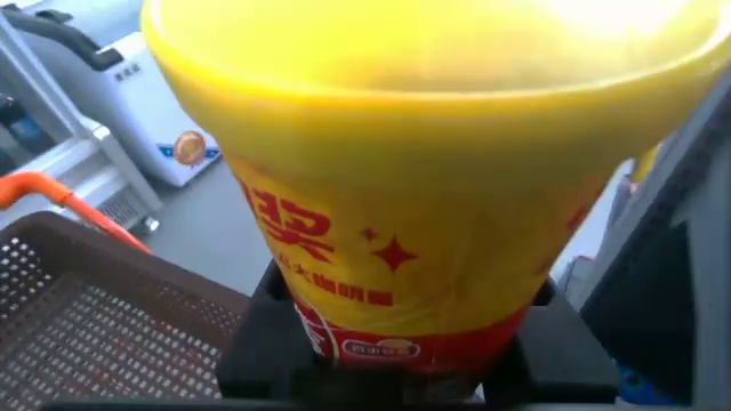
How far does the camera sit from point (596, 312)?
Answer: 55.3 cm
What's the straight distance from point (617, 346) over to point (596, 312)?
Answer: 5.2 cm
What's the depth to point (620, 283)?
Answer: 49.1 cm
Estimate depth: point (617, 346).
Answer: 53.7 cm
